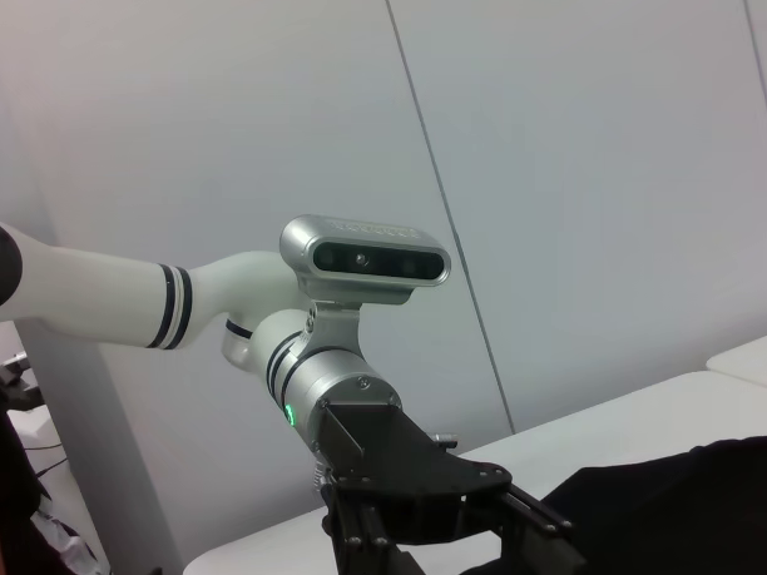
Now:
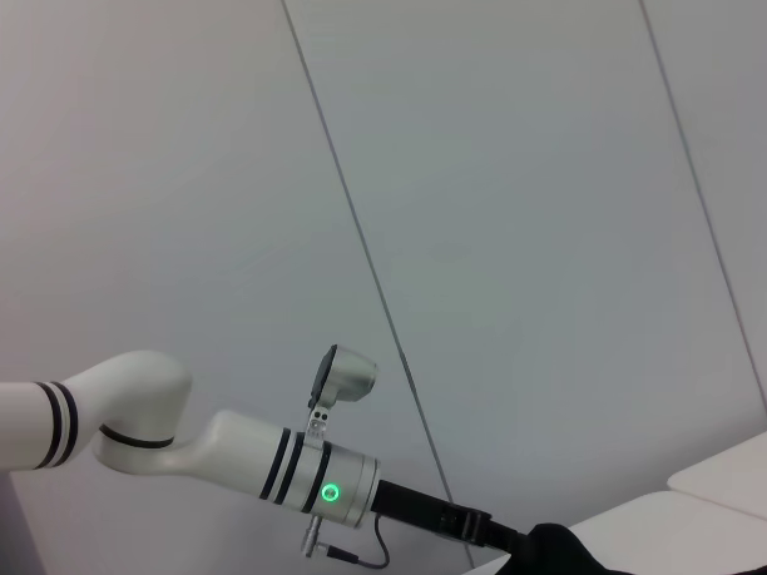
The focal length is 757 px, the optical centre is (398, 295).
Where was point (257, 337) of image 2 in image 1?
[320, 215]
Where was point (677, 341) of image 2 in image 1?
[727, 230]
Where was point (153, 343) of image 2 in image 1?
[224, 217]
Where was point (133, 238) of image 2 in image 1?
[204, 115]
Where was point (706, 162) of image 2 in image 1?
out of view
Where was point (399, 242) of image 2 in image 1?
[457, 125]
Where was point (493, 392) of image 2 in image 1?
[542, 275]
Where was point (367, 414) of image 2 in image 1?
[421, 291]
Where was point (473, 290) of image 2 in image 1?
[527, 174]
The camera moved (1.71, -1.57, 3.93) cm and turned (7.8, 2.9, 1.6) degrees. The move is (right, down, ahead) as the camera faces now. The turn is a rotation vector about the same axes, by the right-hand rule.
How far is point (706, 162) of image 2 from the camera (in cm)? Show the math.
Same point in image 1: out of view, so can't triangulate
Depth: about 88.3 cm
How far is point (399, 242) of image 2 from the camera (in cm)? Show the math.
Same point in image 1: (457, 125)
Lens distortion: small
With the camera's turn undone = (457, 125) rotated by (-7.8, -2.9, -1.6) degrees = (414, 230)
Disparity in x = 414 - 399 = 15 px
Pixels from centre = 414 - 398 = 16 px
Depth = (focal length * move right - pixels from centre * move ahead) / disparity = (757 * 1.71 - 16 * 3.93) / 15 = (1294.47 - 62.88) / 15 = 1231.59 / 15 = 82.1 cm
